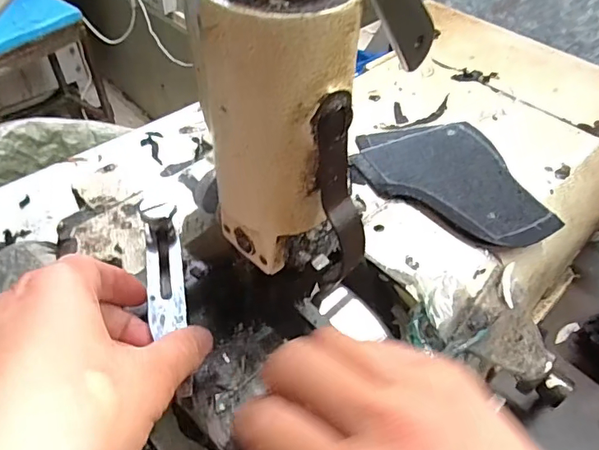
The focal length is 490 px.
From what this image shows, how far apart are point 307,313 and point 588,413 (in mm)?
274

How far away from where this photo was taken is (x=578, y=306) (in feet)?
1.419

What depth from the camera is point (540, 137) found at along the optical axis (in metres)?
0.369

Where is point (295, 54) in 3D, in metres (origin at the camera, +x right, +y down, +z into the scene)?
(-0.001, -0.047, 0.137)

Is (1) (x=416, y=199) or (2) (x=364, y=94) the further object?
(2) (x=364, y=94)

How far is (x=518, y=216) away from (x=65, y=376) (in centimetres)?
26.4

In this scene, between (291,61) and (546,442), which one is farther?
(546,442)

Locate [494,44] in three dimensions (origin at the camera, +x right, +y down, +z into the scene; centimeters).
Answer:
(18.4, -17.1, 46.5)

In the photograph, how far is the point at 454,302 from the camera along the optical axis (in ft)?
0.899

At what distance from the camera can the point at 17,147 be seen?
0.681 meters

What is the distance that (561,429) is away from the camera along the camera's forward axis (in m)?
0.368

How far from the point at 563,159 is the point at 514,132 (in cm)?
4.0

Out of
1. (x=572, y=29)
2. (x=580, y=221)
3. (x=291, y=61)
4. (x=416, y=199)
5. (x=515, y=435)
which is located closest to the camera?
(x=291, y=61)

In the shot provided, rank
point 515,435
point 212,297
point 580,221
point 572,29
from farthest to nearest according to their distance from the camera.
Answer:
point 572,29 > point 580,221 > point 212,297 > point 515,435

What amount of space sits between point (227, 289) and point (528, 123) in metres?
0.270

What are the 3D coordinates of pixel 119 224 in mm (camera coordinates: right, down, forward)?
(-108, 0, 295)

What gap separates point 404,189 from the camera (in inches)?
12.54

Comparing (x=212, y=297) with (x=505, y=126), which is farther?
(x=505, y=126)

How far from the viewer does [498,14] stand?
59.2 centimetres

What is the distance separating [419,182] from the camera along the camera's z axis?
321 millimetres

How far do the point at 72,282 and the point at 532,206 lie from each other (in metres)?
0.268

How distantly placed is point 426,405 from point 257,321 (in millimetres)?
118

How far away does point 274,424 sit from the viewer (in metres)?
0.161
